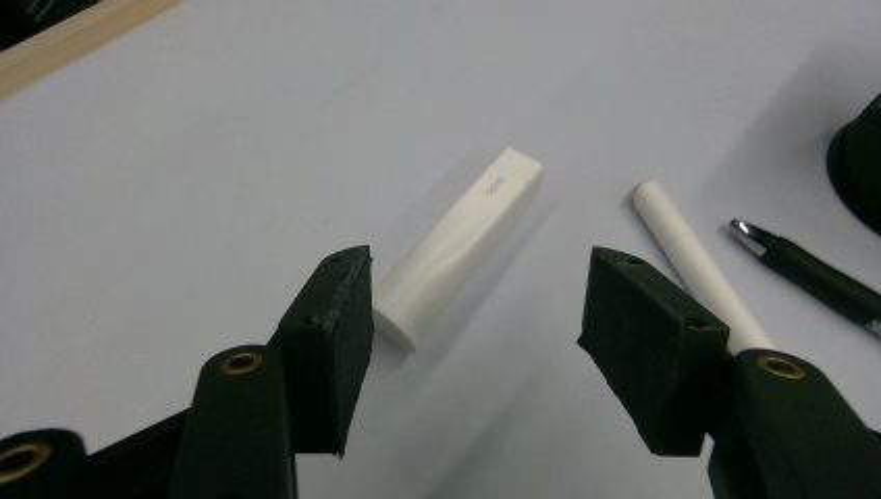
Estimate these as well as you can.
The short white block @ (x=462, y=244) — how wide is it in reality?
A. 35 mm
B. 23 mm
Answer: B.
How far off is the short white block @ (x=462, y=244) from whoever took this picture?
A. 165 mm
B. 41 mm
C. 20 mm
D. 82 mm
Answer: A.
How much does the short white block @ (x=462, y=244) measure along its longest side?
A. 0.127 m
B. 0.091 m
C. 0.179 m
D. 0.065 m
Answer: B.
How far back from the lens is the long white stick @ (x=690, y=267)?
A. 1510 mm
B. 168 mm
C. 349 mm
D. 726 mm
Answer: B.
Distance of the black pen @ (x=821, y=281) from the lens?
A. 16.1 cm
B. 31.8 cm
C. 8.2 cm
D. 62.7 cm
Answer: A.
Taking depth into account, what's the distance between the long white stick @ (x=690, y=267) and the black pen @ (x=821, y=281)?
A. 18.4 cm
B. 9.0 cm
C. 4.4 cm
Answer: C.
